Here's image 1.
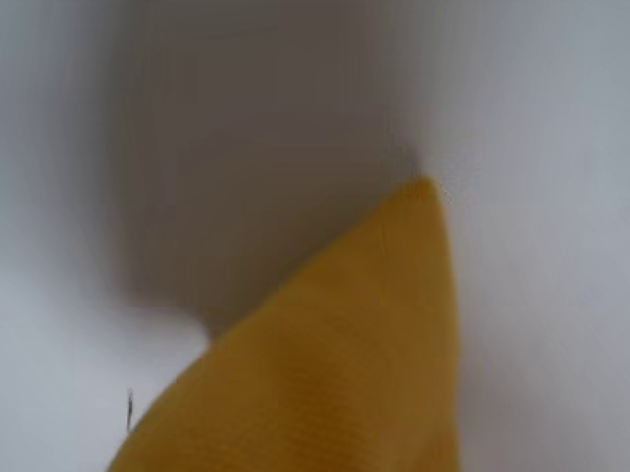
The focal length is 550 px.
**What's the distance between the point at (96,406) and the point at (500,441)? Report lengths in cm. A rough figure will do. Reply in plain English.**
That's roughly 9 cm.

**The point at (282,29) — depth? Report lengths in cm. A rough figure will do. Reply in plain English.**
Estimated at 10 cm.

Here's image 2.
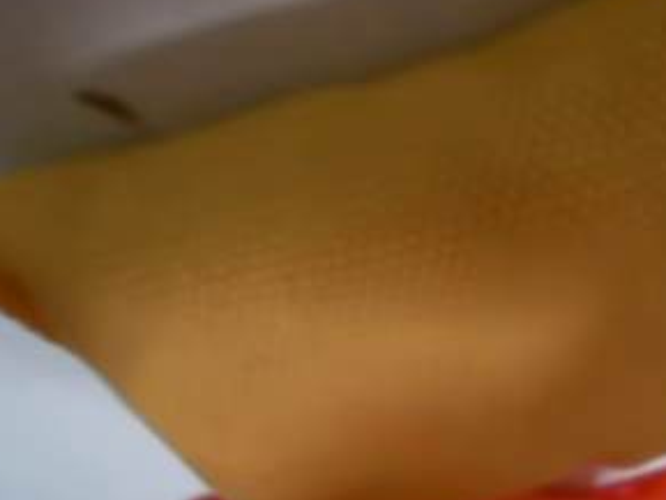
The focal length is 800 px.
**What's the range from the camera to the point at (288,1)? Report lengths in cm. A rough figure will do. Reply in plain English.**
I'd estimate 6 cm.

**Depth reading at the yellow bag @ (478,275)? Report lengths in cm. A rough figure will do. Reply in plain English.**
About 6 cm from the camera.

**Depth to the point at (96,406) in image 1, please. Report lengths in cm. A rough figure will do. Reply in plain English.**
Estimated at 11 cm.

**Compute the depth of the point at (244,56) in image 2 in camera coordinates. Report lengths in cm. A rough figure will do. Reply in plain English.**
Close to 6 cm.

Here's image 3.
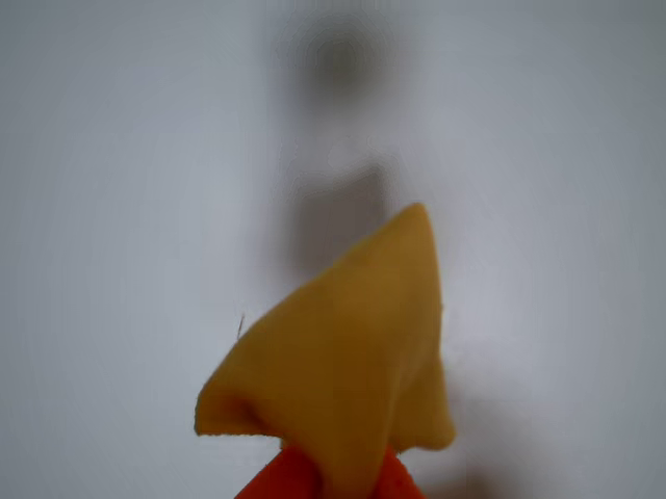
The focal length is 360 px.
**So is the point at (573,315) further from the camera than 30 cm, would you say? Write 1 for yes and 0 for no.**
0

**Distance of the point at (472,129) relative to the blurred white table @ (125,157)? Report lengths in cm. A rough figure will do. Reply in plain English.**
It's about 19 cm.

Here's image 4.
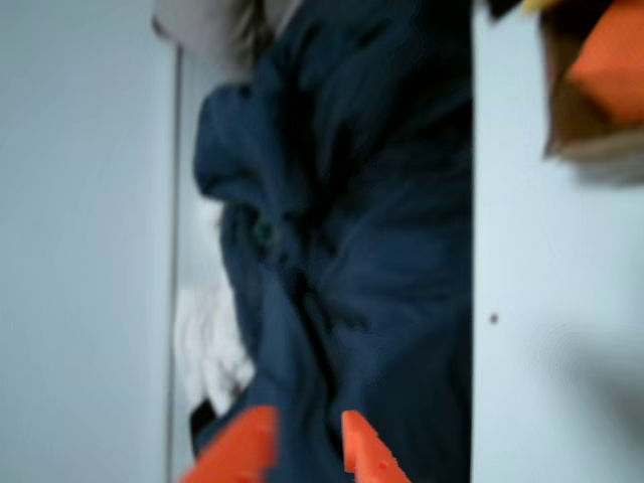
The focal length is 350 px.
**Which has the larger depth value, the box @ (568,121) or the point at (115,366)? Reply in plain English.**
The point at (115,366), it's more distant.

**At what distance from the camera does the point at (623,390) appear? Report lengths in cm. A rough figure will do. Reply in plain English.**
21 cm.

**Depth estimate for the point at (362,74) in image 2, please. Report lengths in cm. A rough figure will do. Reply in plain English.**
7 cm, roughly.

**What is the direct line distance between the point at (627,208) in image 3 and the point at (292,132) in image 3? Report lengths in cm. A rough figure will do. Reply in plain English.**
approx 17 cm

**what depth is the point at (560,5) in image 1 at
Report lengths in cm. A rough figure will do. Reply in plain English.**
Looks like 10 cm.

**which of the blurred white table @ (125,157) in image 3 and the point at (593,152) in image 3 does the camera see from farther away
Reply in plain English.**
The blurred white table @ (125,157) in image 3 is the more distant one.

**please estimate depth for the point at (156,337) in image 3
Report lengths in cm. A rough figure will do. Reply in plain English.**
The depth is 21 cm.

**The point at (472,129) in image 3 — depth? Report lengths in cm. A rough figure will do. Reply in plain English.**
Depth: 18 cm.

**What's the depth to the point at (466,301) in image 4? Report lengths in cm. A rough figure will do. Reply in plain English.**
About 37 cm from the camera.

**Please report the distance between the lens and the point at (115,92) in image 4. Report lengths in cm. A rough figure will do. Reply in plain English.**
I'd estimate 94 cm.

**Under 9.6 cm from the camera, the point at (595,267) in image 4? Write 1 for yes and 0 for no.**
0

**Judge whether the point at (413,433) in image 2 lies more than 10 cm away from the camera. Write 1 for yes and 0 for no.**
0

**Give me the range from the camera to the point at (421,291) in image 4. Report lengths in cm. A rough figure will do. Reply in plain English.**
The depth is 40 cm.

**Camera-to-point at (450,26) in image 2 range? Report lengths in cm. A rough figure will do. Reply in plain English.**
It's roughly 6 cm from the lens.

